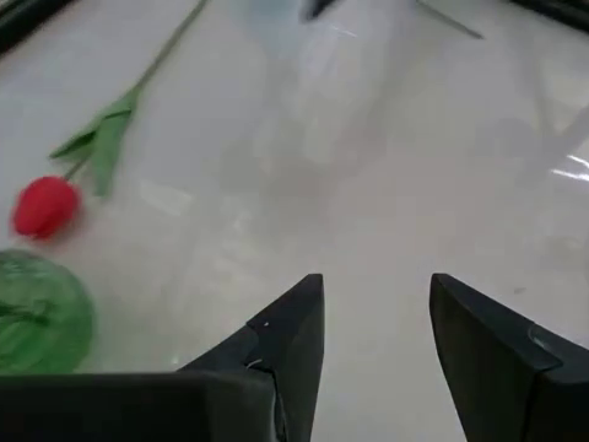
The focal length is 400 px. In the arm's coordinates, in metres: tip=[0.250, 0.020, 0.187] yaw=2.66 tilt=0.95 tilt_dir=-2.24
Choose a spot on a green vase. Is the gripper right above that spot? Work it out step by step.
Green vase: pixel (6, 319)
Spot straight below the gripper: (288, 405)
Offset right in the picture ≈ -0.143 m
Offset up in the picture ≈ 0.019 m
Picture right, in the arm's axes = (cos(yaw), sin(yaw)) = (cos(2.66), sin(2.66)) = (-0.886, 0.463)
Picture up, in the arm's axes = (-sin(yaw), cos(yaw)) = (-0.463, -0.886)
Move = offset right × picture right + offset up × picture up = -0.143 × (-0.886, 0.463) + 0.019 × (-0.463, -0.886) = (0.118, -0.083) m
Target = tip + move = (0.250, 0.020) + (0.118, -0.083) = (0.368, -0.063) m
Distance to move = √(0.118² + (-0.083)²) = 0.144 m
Lined up (within 0.02 m)? 0.144 ≥ 0.02, so no
